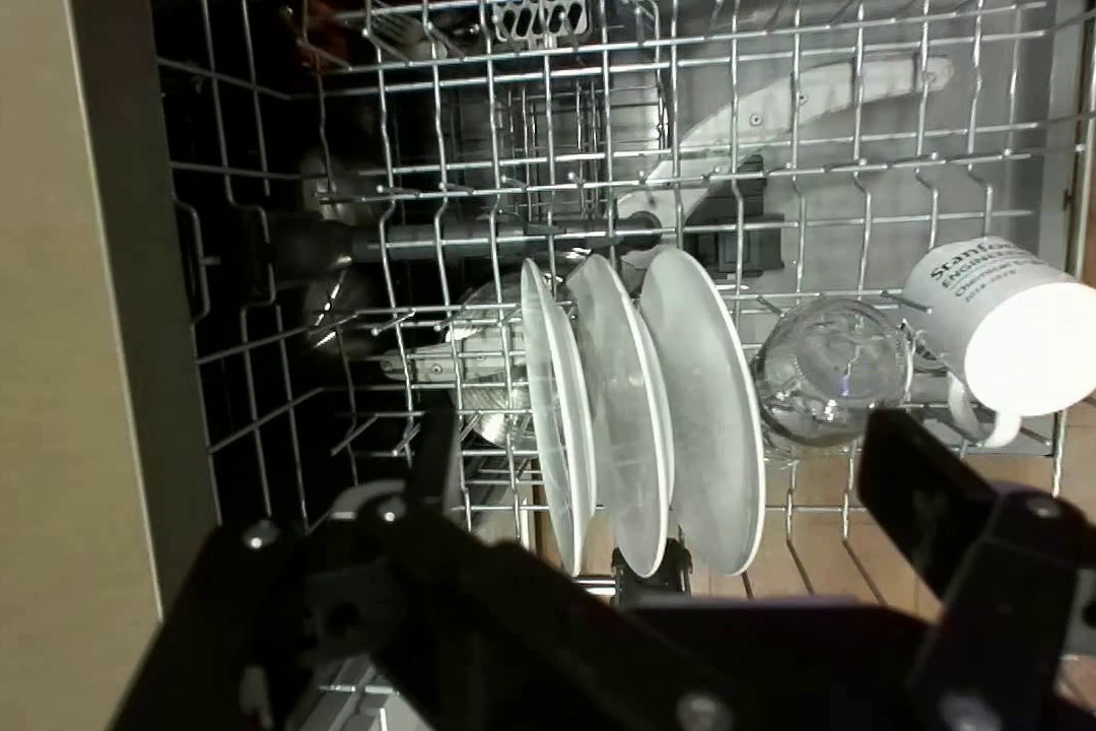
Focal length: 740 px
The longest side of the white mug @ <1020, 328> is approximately 4.5 in.
